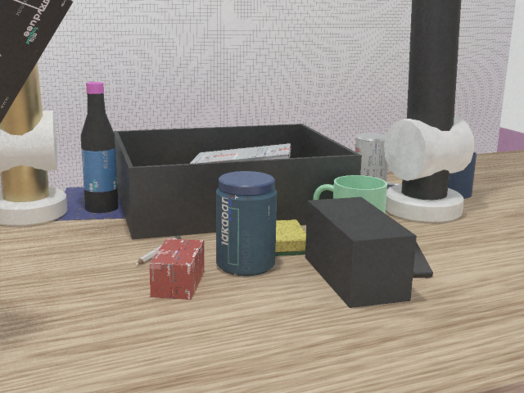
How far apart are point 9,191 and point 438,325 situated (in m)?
0.744

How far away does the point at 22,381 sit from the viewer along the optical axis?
67.2 cm

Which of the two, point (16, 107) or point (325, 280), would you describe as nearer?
point (325, 280)

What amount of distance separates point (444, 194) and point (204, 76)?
0.781m

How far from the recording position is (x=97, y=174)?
1.164 meters

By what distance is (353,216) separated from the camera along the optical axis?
90.6cm

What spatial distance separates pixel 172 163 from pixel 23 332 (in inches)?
24.80

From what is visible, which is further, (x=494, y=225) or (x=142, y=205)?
(x=494, y=225)

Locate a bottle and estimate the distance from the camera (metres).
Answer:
[98, 154], 1.154 metres

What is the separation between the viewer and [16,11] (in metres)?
0.652

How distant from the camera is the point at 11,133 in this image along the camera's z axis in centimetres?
108.0

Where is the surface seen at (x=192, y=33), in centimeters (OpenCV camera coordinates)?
(-17.7, -41.9, 167.5)

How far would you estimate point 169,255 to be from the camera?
0.875 metres

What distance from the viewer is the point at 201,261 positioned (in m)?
0.920

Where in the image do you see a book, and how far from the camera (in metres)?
(245, 154), 1.211 metres

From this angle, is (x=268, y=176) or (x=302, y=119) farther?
(x=302, y=119)

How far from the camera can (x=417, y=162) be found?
1142mm

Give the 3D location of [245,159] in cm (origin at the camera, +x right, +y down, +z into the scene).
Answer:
(-3.0, -6.7, 116.8)

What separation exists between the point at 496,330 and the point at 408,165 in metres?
0.429
